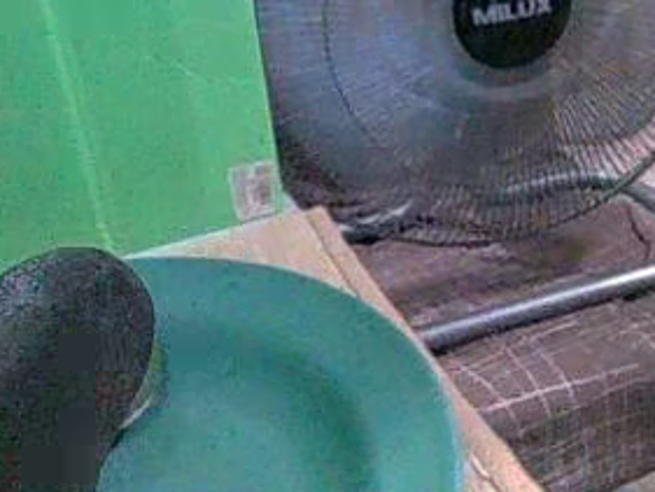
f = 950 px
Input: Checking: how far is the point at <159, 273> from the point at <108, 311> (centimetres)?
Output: 25.1 centimetres
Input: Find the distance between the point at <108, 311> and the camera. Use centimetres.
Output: 9.3 centimetres
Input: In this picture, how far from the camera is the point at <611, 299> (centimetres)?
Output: 75.1 centimetres
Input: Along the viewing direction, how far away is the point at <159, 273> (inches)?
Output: 13.4 inches
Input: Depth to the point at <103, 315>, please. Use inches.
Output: 3.6 inches
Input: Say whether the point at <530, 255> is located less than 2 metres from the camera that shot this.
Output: yep
